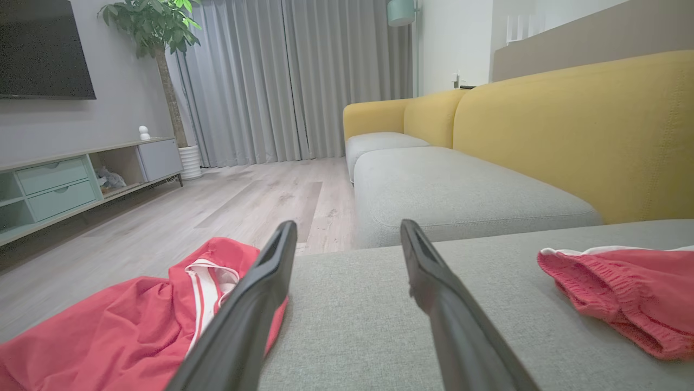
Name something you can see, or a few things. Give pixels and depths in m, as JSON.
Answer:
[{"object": "wooden floor", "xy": [216, 201], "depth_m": 2.100}, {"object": "potted plant", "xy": [158, 32], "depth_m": 2.484}, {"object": "jersey", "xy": [124, 337], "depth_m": 0.232}, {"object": "shorts", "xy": [623, 293], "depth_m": 0.203}, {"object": "TV cabinet", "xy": [55, 184], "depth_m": 1.459}, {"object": "yellow backrest", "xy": [569, 131], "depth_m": 0.758}]

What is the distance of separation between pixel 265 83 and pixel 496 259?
3659 millimetres

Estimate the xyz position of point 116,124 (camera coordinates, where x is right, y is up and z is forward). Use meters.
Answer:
(-2.060, 0.746, 2.287)

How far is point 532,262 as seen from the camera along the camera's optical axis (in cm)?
34.0

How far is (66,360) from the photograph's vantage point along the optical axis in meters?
0.23

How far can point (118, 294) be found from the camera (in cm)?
28.7

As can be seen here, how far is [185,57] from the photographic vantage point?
3.22 meters

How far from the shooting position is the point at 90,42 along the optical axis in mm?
2035

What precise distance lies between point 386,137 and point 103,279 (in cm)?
194.5

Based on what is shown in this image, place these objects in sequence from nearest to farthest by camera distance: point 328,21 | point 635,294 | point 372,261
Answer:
point 635,294, point 372,261, point 328,21

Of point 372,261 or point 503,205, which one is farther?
point 503,205

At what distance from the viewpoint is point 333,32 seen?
3.22m

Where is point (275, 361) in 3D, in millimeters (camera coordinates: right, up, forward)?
(-65, -138, 235)

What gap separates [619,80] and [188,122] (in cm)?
404.1

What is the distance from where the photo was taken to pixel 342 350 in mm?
239

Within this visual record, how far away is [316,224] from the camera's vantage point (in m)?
1.49

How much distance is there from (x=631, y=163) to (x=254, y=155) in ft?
12.01

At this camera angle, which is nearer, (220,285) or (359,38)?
(220,285)
